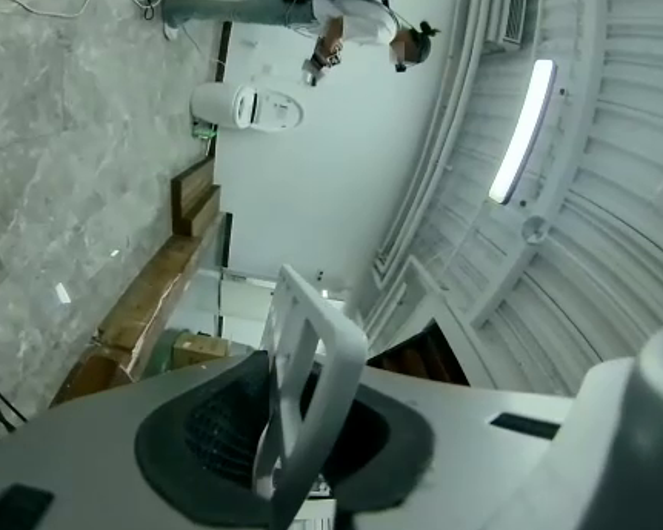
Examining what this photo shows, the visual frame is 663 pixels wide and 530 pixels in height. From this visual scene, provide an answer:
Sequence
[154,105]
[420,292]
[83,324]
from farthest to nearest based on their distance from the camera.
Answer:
1. [420,292]
2. [154,105]
3. [83,324]

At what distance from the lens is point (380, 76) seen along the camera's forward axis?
2.100 metres

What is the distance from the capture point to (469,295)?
2.331 metres

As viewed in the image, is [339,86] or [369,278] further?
[369,278]

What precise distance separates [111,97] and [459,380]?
3.170 m

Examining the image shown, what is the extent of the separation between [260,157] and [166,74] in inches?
57.06

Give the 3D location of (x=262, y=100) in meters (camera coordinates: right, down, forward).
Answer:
(-0.607, -1.619, 1.880)

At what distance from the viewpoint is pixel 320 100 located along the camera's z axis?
7.024ft

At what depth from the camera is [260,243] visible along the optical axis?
10.024ft

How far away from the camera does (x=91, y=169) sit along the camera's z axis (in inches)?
23.90

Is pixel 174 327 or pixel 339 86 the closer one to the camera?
pixel 174 327

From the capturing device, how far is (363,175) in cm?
275.2

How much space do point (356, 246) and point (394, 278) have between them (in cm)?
69.2

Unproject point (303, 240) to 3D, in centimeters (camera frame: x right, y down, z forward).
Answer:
(-37.0, -33.5, 315.0)

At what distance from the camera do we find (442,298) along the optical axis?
93.55 inches

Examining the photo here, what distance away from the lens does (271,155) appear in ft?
7.811

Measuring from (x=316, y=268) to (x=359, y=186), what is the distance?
1.344 metres

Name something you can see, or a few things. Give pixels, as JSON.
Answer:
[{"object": "white shelf bar", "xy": [316, 358]}]
